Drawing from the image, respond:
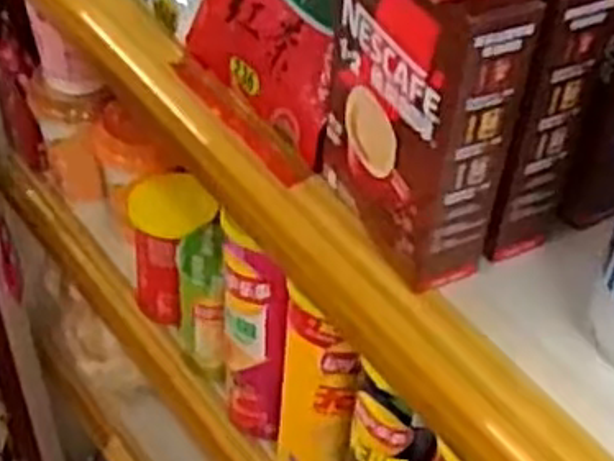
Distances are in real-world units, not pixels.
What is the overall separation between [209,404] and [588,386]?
0.424 m

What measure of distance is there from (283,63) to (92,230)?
1.402ft

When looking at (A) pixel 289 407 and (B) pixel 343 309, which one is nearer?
(B) pixel 343 309

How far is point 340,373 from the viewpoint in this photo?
2.114 ft

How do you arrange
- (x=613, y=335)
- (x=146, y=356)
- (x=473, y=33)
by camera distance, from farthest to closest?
(x=146, y=356) > (x=613, y=335) > (x=473, y=33)

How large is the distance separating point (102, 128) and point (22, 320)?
40.1 centimetres

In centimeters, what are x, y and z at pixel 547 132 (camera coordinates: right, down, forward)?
(10.9, -4.5, 46.4)

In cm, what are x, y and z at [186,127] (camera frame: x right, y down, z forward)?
(-7.1, -6.1, 61.5)

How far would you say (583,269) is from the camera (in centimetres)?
50.5

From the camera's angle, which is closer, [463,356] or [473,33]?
[473,33]

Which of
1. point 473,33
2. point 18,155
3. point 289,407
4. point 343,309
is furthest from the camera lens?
point 18,155

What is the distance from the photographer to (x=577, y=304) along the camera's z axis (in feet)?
1.607

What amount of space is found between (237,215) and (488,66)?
0.219 m

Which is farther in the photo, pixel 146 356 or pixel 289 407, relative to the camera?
pixel 146 356

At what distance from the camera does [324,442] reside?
70.4cm

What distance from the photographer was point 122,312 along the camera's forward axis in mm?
891

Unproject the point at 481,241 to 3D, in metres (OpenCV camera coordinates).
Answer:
(0.084, 0.006, 0.492)

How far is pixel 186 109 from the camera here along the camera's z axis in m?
0.614

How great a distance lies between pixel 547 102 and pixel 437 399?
147mm

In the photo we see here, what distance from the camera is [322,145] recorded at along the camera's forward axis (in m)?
0.545

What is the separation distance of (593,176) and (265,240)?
179mm

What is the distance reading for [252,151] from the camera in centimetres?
57.7

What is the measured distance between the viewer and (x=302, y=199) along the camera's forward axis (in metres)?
0.552
